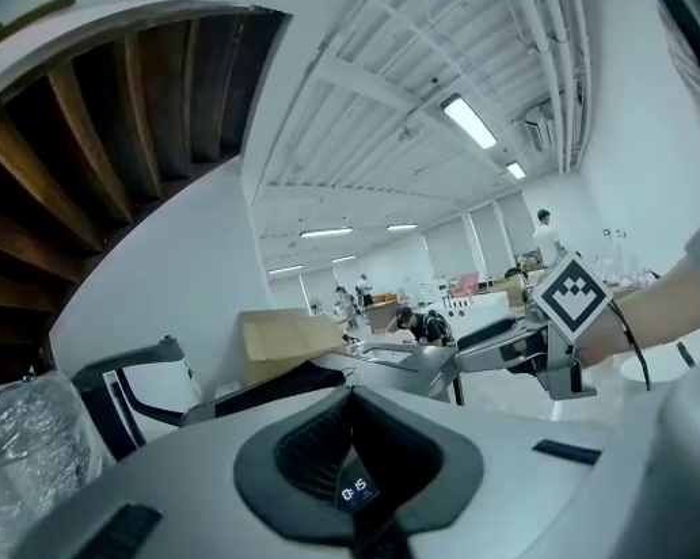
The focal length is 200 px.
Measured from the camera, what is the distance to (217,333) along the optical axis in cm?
130.6

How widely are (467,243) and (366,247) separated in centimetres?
287.1

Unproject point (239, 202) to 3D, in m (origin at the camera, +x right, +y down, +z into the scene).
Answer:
(-0.948, -0.671, 1.584)

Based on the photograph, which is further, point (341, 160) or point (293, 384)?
point (341, 160)

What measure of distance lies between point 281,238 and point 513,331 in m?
4.483

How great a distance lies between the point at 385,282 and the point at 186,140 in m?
5.477

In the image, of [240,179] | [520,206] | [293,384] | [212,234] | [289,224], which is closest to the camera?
[293,384]

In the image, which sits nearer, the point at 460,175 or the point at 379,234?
the point at 460,175

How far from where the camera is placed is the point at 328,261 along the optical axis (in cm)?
572.4

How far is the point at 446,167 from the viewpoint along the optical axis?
10.022 feet

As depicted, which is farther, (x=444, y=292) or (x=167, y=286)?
(x=444, y=292)

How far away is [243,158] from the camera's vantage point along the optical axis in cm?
146.6

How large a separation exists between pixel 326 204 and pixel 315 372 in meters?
3.195

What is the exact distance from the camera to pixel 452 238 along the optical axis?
5470 millimetres

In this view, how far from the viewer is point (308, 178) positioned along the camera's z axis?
253.1 centimetres

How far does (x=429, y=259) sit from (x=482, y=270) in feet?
4.988

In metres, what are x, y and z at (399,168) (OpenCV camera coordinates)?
(0.751, -1.682, 2.872)

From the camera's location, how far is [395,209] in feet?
14.734

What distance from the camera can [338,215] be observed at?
3.994 meters

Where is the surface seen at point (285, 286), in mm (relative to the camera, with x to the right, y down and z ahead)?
(-1804, 202, 5557)

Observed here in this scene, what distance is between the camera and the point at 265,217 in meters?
3.171

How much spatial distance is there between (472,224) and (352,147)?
465.1 centimetres

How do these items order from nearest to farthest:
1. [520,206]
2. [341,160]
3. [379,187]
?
[341,160]
[379,187]
[520,206]
